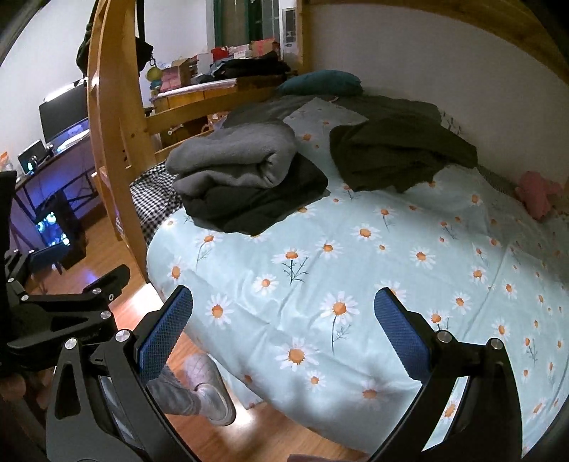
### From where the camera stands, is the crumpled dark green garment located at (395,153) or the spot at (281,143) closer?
The spot at (281,143).

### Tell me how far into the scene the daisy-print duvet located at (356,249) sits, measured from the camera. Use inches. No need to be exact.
16 inches.

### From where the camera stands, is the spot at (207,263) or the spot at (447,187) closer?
The spot at (207,263).

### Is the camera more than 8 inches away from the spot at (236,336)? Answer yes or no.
Yes.

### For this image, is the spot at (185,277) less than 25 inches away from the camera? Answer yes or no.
Yes.

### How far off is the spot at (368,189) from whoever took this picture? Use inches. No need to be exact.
23 inches.

